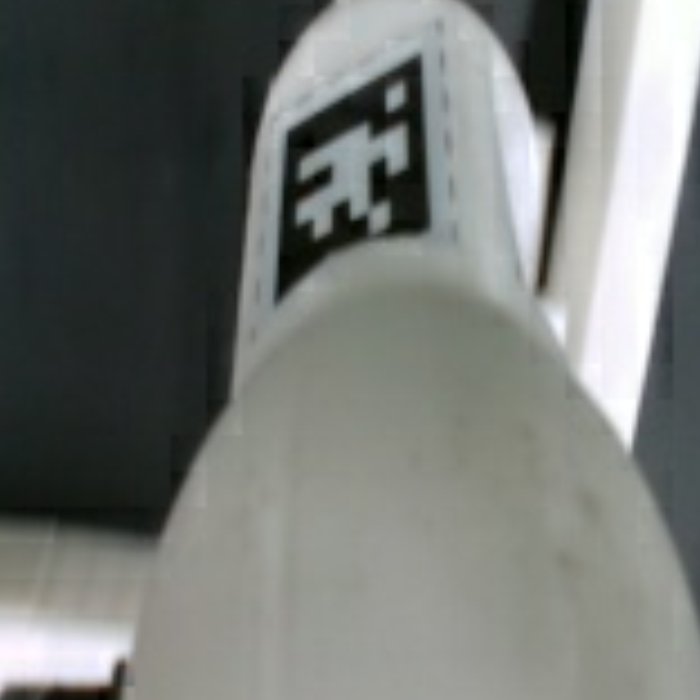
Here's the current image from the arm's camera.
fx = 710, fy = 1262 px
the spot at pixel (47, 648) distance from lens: 0.203 m
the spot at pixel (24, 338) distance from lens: 0.214 m
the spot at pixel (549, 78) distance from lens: 0.217 m
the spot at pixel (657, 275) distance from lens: 0.200 m
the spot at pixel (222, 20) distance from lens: 0.202 m
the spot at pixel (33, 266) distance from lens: 0.210 m
